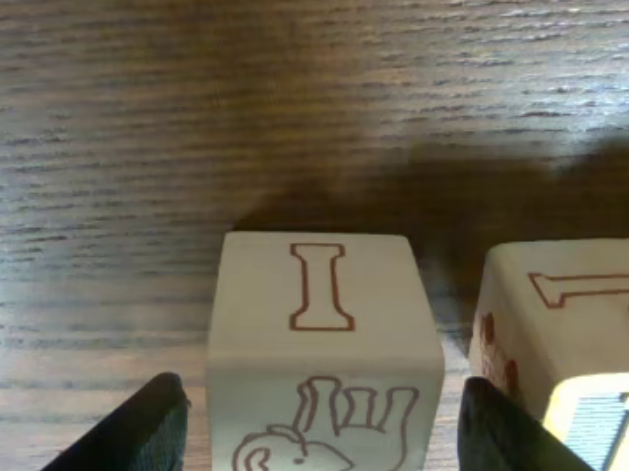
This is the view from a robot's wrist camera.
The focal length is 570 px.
Operator: what depth is the top block at (326, 358) at
In cm, please. A rough figure will do.
Robot: 7 centimeters
Operator: How far is the faint drawing at (342, 449) from where the picture was taken in cm? A rough figure will do.
Robot: 8 centimeters
Operator: In the wrist cam view, is the top block at (326, 358) up or down from where the gripper points, and by how much in cm? A rough figure will do.
Robot: Up by 2 centimeters
